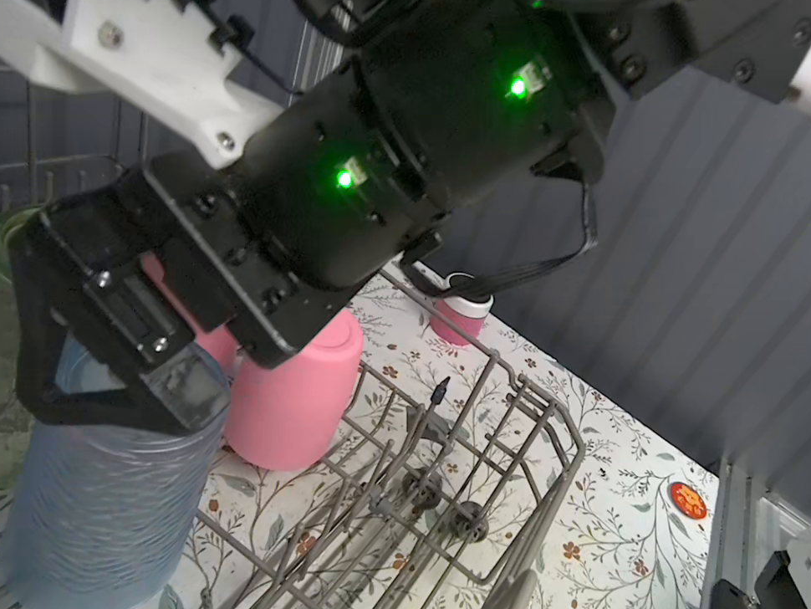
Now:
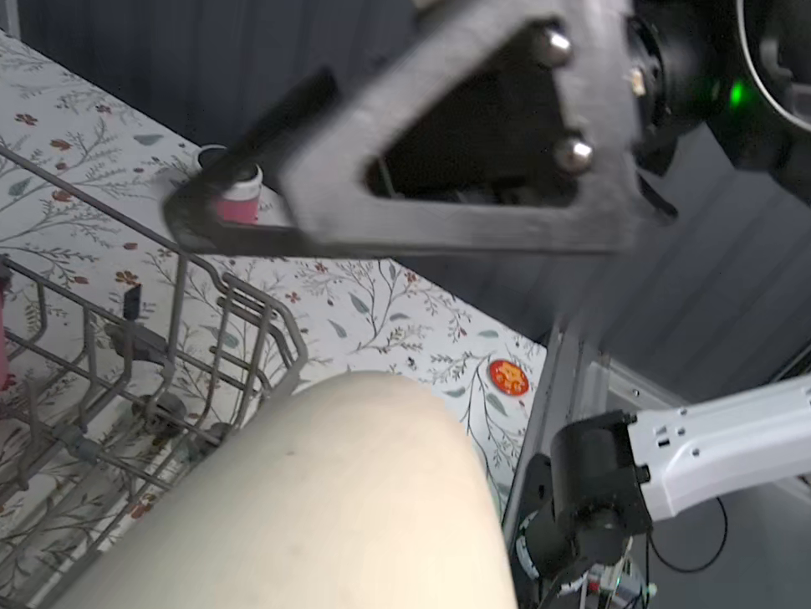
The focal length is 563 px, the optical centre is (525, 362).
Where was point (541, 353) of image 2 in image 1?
[714, 481]
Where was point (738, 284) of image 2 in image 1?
out of view
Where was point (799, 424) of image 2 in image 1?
moved
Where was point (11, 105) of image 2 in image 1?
hidden
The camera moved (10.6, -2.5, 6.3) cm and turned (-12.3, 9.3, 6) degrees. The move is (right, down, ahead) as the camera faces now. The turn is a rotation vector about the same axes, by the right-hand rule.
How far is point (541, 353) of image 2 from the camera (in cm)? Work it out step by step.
Match in image 1: (714, 481)
Lens distortion: small
Without the rotation = (714, 481) rotated by (12.3, -9.3, -6) degrees = (619, 342)
Parallax in x = 619 − 541 = 78 px
Pixels from centre = 619 − 525 = 94 px
Depth = (focal length × move right − pixels from centre × move ahead) / parallax = (563 × 10.6 − 94 × 6.3) / 78 = (5967.8 − 592.2) / 78 = 5375.6 / 78 = 68.9 cm
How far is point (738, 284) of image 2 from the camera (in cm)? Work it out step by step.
Match in image 1: out of view, so can't triangulate
Estimated depth ≈ 66.0 cm
